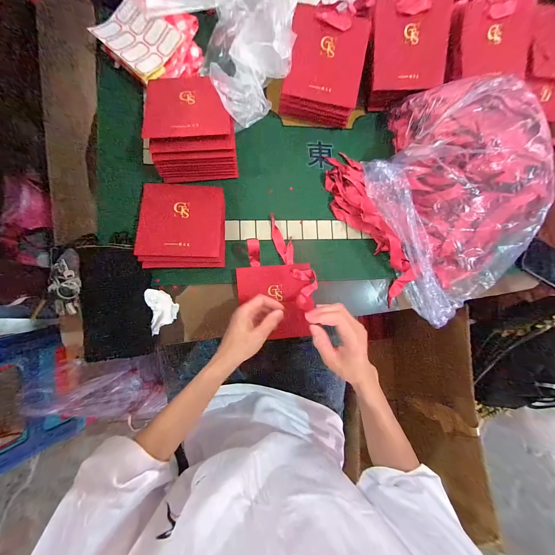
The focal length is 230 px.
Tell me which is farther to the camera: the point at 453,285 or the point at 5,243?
the point at 453,285

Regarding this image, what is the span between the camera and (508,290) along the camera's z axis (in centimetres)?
49.0

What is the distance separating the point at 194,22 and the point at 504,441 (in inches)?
65.27

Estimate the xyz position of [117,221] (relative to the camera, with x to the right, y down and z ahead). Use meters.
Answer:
(-0.297, -0.103, 0.434)

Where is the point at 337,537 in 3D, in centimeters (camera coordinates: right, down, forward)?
(6.1, 26.6, 23.9)

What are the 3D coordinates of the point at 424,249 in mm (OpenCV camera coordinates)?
(261, -49, 413)

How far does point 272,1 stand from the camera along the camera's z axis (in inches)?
15.41

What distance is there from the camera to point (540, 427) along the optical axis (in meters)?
0.965

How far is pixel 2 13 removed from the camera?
327mm

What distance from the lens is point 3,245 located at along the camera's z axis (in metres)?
0.330

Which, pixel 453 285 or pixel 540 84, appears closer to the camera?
pixel 453 285

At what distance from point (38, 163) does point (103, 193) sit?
9.7cm

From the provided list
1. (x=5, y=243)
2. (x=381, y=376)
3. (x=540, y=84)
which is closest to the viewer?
(x=5, y=243)

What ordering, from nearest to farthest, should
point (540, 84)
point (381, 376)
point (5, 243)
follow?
point (5, 243), point (540, 84), point (381, 376)

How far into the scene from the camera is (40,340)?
0.631m

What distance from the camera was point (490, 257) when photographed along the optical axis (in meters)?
0.404

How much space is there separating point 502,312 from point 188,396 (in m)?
0.707

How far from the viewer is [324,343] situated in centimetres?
32.1

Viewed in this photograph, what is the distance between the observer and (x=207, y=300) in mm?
451

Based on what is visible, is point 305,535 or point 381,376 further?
point 381,376

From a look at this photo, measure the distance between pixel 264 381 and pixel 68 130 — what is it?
622 mm

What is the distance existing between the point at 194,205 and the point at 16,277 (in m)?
0.287

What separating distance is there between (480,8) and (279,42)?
1.433ft
